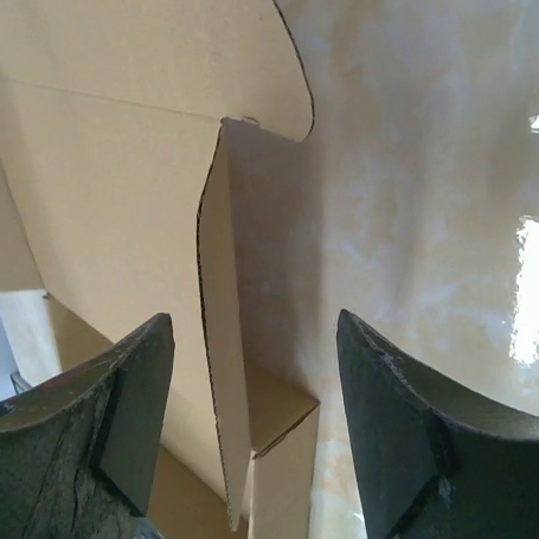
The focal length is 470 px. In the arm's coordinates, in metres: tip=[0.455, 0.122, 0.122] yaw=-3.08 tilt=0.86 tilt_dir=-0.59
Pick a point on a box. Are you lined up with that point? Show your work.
Box: pixel (71, 162)
Where the gripper would land if lowered straight down: (403, 241)
Error right in the picture ≈ -0.171 m
Error up in the picture ≈ 0.023 m
Picture right, in the arm's axes = (cos(yaw), sin(yaw)) = (cos(-3.08), sin(-3.08)) = (-0.998, -0.062)
Picture up, in the arm's axes = (-sin(yaw), cos(yaw)) = (0.062, -0.998)
Move = error right × picture right + error up × picture up = -0.171 × (-0.998, -0.062) + 0.023 × (0.062, -0.998) = (0.172, -0.012) m
New position = tip + move = (0.455, 0.122) + (0.172, -0.012) = (0.627, 0.110) m
Distance to move = √(0.172² + (-0.012)²) = 0.172 m
Lined up (within 0.02 m)? 0.172 ≥ 0.02, so no
